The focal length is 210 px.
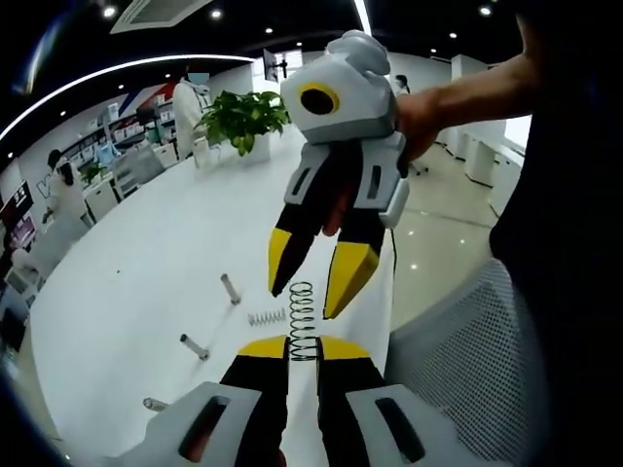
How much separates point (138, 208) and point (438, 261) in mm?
1951

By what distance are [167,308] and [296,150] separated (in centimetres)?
86.5

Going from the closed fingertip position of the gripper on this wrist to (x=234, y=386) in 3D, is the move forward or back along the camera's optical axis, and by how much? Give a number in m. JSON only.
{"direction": "back", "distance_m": 0.059}

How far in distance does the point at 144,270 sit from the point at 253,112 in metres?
0.614

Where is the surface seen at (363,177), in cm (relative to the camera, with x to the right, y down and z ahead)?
(3.8, -4.4, 13.0)

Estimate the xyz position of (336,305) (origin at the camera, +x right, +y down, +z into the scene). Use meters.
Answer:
(0.017, 0.036, 0.114)

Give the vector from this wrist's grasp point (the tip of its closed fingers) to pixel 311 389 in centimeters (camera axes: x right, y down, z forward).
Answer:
(0.2, 11.0, 7.8)

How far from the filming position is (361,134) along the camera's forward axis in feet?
0.432

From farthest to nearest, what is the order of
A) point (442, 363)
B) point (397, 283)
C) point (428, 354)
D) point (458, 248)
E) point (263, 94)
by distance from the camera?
point (458, 248) > point (397, 283) > point (263, 94) > point (428, 354) > point (442, 363)

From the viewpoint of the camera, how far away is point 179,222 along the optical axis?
49.3 cm

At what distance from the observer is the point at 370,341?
0.234 metres

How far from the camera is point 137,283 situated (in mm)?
325

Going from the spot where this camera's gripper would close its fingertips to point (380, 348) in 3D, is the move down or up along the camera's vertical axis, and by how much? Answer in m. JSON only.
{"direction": "down", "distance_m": 0.076}

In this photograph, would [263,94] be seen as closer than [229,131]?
Yes

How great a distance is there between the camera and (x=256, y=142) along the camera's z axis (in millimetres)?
723

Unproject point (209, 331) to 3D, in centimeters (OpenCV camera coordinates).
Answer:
(-14.0, 12.8, 25.6)

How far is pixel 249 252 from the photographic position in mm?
381

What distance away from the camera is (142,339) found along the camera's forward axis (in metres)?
0.232

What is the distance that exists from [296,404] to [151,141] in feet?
14.720

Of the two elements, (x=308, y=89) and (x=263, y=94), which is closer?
(x=308, y=89)

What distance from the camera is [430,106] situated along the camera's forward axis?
14.4cm

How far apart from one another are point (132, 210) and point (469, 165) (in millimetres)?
4095

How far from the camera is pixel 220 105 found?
61.1cm

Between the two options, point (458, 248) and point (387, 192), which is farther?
point (458, 248)

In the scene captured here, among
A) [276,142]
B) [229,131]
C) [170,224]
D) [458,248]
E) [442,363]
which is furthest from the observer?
[458,248]

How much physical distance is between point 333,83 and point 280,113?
698 millimetres

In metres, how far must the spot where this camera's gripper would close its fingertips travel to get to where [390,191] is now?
0.102
